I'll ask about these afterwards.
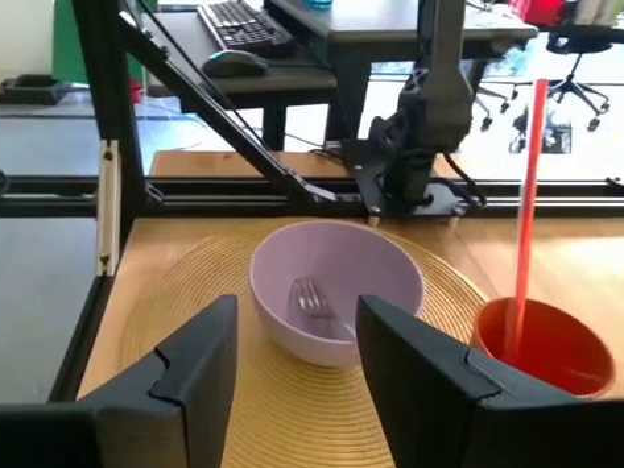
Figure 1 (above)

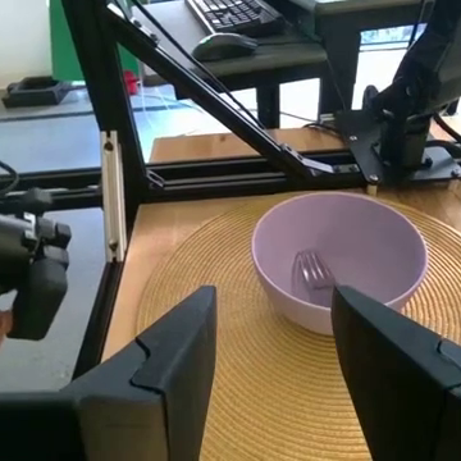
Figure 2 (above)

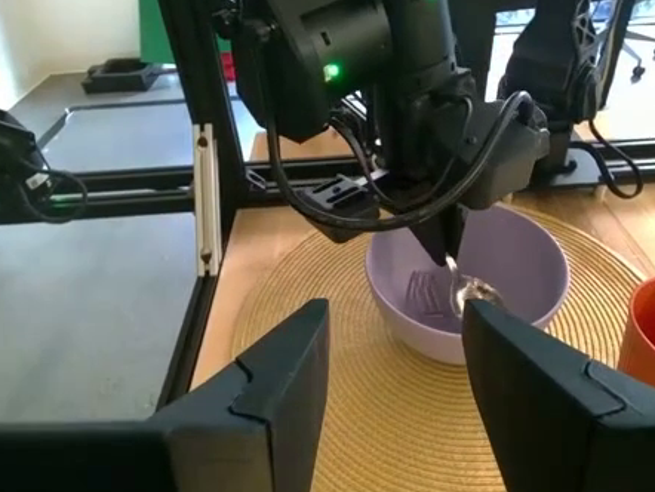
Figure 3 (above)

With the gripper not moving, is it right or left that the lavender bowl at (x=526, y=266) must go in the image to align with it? left
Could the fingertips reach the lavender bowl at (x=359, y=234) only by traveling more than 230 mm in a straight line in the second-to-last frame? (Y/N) Y
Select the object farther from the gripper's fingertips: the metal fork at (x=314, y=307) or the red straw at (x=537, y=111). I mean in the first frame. metal fork
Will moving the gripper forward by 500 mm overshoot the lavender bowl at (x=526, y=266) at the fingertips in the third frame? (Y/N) Y
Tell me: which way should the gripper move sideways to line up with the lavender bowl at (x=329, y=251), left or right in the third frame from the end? right
